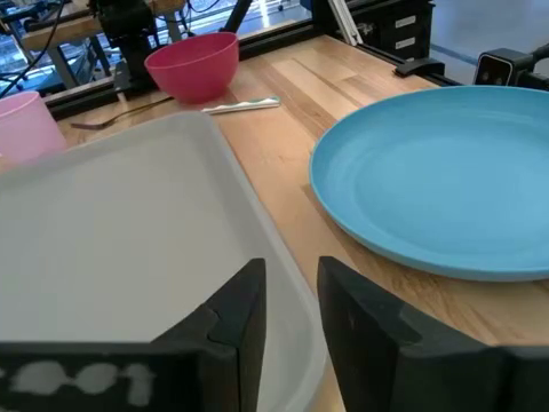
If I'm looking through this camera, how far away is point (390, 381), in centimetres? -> 6.2 centimetres
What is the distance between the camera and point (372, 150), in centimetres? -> 38.0 centimetres
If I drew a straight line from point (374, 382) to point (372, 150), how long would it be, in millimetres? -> 334 millimetres
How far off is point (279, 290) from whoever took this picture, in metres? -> 0.265 metres
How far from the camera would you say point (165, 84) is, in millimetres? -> 557 millimetres
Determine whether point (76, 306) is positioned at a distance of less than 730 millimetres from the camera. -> yes
